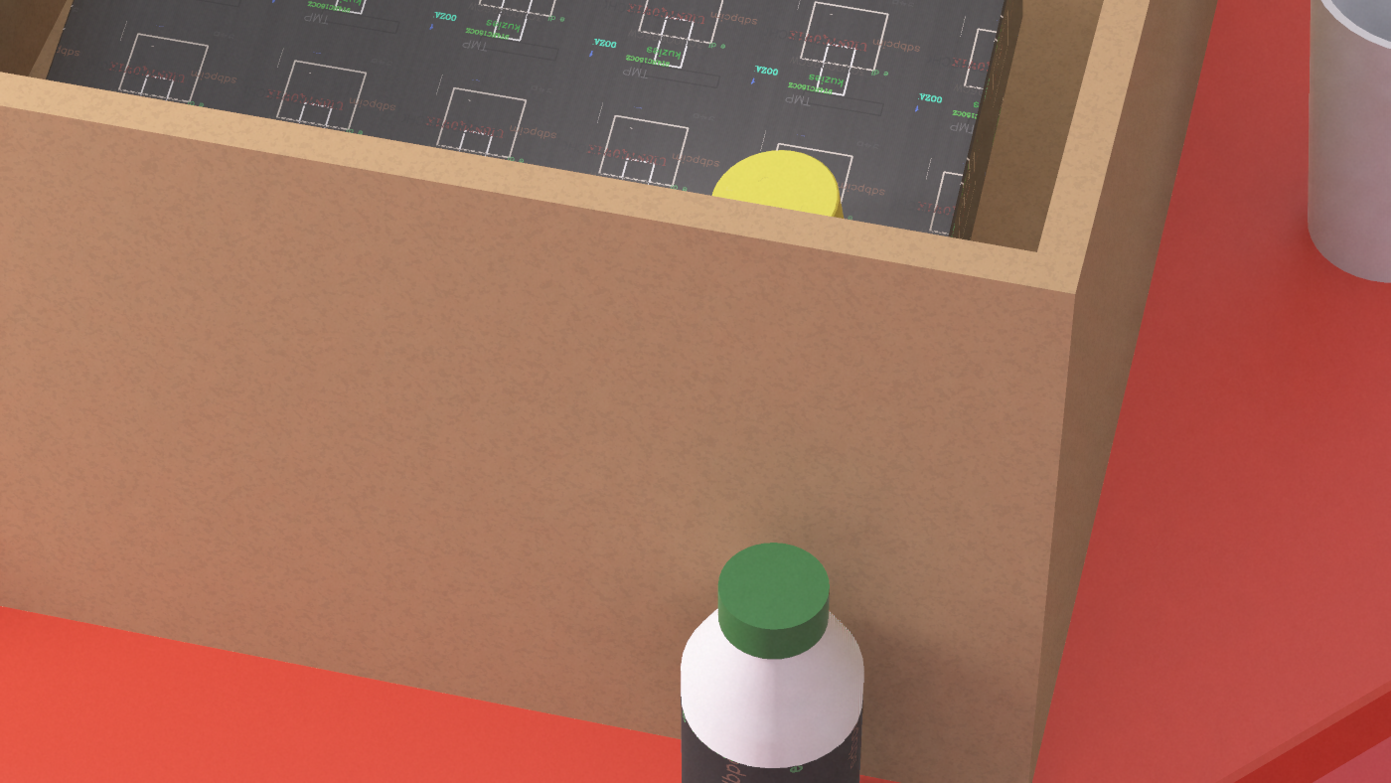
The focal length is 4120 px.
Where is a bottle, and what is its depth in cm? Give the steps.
Pixel: (772, 678)
Edge pixels: (682, 662), (862, 662)
Size in the image = 862 - 682 = 180 px
Real size: about 5.0 cm
Depth = focal length * real size / size in the image = 4120 * 5.0 / 180 = 114.4 cm
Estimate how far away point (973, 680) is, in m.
1.168
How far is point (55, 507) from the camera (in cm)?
121.3
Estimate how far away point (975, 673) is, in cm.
116.5
